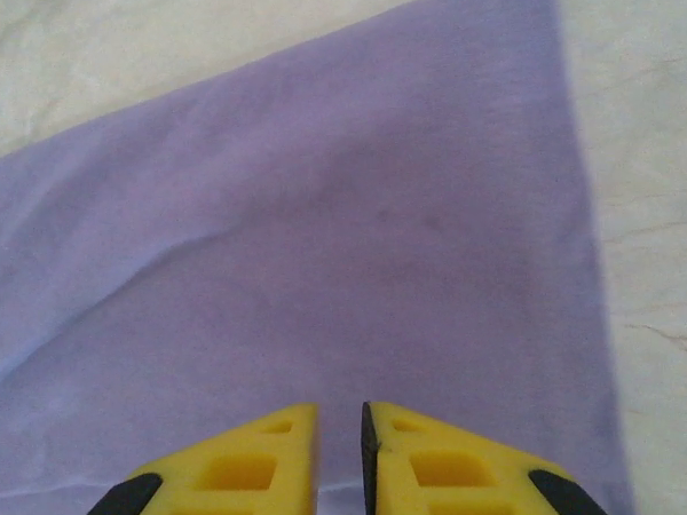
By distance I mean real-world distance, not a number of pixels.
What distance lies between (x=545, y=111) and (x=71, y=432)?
7.56 inches

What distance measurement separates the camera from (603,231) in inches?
5.05

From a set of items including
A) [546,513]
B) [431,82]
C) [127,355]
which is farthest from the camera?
[127,355]

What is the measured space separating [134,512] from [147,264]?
10.6cm

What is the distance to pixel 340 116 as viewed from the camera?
5.25 inches

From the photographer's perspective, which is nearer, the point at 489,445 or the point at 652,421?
the point at 489,445

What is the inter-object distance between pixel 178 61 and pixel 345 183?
6.5 cm

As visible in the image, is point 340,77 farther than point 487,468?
Yes

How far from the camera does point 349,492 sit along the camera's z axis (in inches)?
5.97

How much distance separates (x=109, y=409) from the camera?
0.521 feet

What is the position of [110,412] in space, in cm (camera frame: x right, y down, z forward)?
(-8.4, 5.6, 15.9)

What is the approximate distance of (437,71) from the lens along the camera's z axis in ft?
0.420

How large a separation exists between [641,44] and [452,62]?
0.161ft

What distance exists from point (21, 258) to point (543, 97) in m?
0.177

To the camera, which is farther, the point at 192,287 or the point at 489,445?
the point at 192,287

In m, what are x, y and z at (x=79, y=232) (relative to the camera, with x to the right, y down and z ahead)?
(-0.090, -0.008, 0.150)

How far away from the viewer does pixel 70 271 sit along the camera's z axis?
153mm

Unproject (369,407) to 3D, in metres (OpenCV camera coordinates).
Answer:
(0.005, 0.029, 0.086)

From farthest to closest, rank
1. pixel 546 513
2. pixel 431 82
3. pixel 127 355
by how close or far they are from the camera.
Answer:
1. pixel 127 355
2. pixel 431 82
3. pixel 546 513

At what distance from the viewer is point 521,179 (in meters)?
0.129

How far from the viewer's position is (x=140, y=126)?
0.467 feet

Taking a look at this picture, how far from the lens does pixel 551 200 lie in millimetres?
129

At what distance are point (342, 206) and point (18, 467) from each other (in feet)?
0.523
